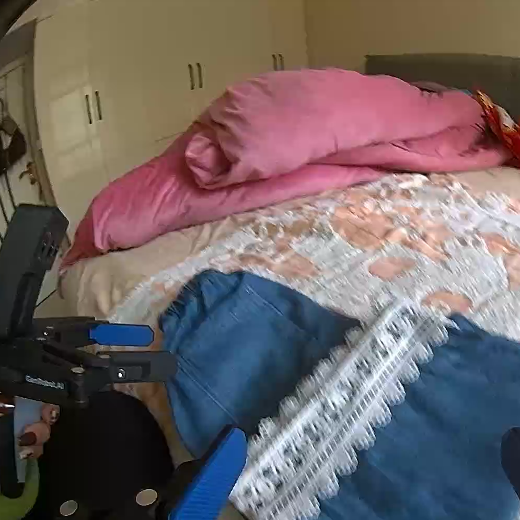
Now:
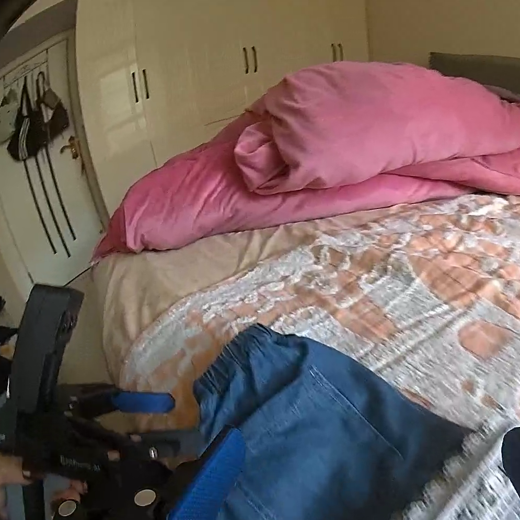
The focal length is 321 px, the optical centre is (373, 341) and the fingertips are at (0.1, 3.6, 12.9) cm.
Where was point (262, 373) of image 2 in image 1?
[210, 296]
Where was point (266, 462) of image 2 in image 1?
[211, 353]
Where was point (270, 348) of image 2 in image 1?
[217, 278]
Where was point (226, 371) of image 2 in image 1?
[183, 300]
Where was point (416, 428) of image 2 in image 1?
[327, 320]
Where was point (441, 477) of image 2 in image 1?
[343, 342]
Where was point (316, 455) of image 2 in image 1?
[250, 346]
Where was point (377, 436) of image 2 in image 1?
[297, 329]
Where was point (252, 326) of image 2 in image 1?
[203, 270]
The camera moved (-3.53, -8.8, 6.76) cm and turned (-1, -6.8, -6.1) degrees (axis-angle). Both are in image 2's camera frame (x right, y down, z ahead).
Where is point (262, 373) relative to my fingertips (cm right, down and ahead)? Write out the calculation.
In image 1: (210, 296)
Lens distortion: too large to triangulate
Estimated depth ≈ 23.0 cm
Right of the camera ≈ -8.3 cm
Down from the camera ≈ 2.4 cm
From the fingertips = (right, down, depth) − fingertips = (-8.3, 2.4, 23.0) − (0.1, 3.6, 12.9) = (-8.4, -1.2, 10.1) cm
Between the fingers? no
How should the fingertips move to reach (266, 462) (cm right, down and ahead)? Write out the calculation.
In image 1: (211, 353)
Lens distortion: too large to triangulate
Estimated depth ≈ 19.6 cm
Right of the camera ≈ -7.2 cm
Down from the camera ≈ 8.1 cm
From the fingertips = (right, down, depth) − fingertips = (-7.2, 8.1, 19.6) − (0.1, 3.6, 12.9) = (-7.3, 4.5, 6.7) cm
Between the fingers? no
